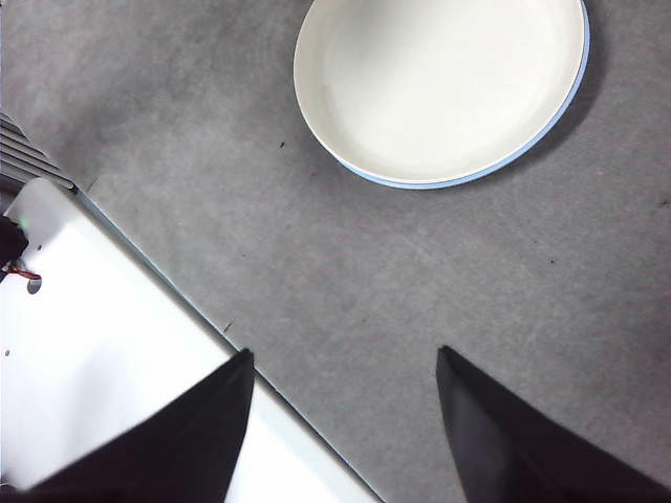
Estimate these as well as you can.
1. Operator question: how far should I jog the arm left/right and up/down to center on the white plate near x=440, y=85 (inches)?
Right: 2.8 inches / up: 2.3 inches
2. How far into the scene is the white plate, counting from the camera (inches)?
14.0 inches
